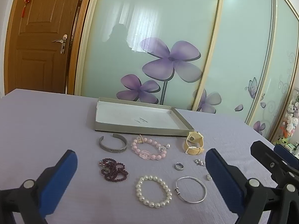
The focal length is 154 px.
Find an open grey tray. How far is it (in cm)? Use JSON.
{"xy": [102, 126], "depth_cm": 38.6}
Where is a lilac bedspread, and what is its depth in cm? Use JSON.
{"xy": [18, 135], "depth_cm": 27.7}
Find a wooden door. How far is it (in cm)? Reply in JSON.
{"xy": [42, 40], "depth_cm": 113.4}
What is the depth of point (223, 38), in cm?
96.6
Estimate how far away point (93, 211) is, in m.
0.18
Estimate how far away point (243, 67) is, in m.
1.11
